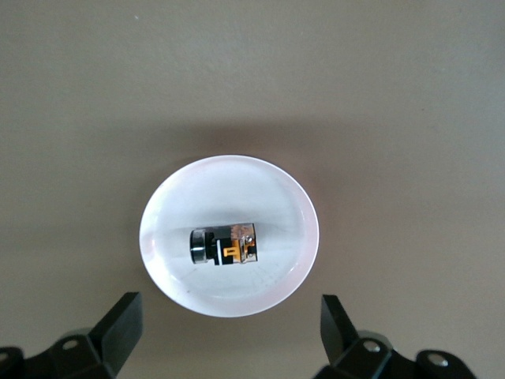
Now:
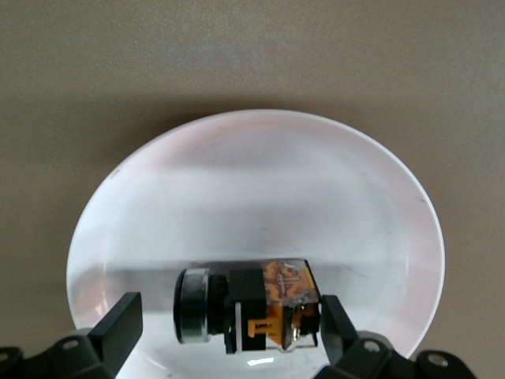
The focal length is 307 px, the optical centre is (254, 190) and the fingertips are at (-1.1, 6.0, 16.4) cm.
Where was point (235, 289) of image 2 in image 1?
[217, 235]
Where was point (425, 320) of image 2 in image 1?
[314, 250]
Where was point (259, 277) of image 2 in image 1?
[229, 230]
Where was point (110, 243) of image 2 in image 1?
[157, 220]
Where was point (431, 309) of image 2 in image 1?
[316, 244]
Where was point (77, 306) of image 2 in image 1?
[144, 250]
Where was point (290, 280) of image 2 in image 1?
[243, 231]
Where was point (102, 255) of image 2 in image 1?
[154, 226]
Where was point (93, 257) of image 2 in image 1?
[150, 227]
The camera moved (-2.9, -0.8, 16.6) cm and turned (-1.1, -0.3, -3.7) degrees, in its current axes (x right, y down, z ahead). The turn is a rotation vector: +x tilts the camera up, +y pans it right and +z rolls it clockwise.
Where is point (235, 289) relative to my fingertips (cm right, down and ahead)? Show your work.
Same point in image 1: (217, 235)
Lens distortion: small
Without the rotation = (217, 235) rotated by (1.1, 0.3, 3.7) degrees = (216, 227)
Disparity in y = 227 − 289 = -62 px
Pixels from centre = 227 − 190 = 37 px
Depth = (focal length × move down − pixels from centre × move ahead) ÷ disparity = (307 × (-0.8) − 37 × 16.6) ÷ (-62) = (-245.6 − 614.2) ÷ (-62) = -859.8 ÷ (-62) = 13.9 cm
Right of the camera = (x − centre x) × depth ÷ focal length = (235 − 254) × 13.9 ÷ 307 = -0.9 cm
Down from the camera = (y − centre y) × depth ÷ focal length = (289 − 190) × 13.9 ÷ 307 = 4.5 cm
Offset = (right, down, depth) − fingertips = (-0.9, 4.5, 13.9) − (-1.1, 6.0, 16.4) = (0.2, -1.5, -2.5) cm
Would the fingertips close on that exact spot? maybe
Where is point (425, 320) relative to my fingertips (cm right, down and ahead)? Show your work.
Same point in image 1: (314, 250)
Lens distortion: small
Without the rotation = (314, 250) rotated by (1.1, 0.3, 3.7) degrees = (312, 248)
Disparity in x = 312 − 425 = -113 px
Pixels from centre = 312 − 254 = 58 px
Depth = (focal length × move right − pixels from centre × move ahead) ÷ disparity = (307 × (-2.9) − 58 × 16.6) ÷ (-113) = (-890.3 − 962.8) ÷ (-113) = -1853.1 ÷ (-113) = 16.4 cm
Right of the camera ≈ 9.3 cm
Down from the camera ≈ 7.0 cm
Offset = (right, down, depth) − fingertips = (9.3, 7.0, 16.4) − (-1.1, 6.0, 16.4) = (10.4, 1.0, 0.0) cm
Would the fingertips close on that exact spot? no
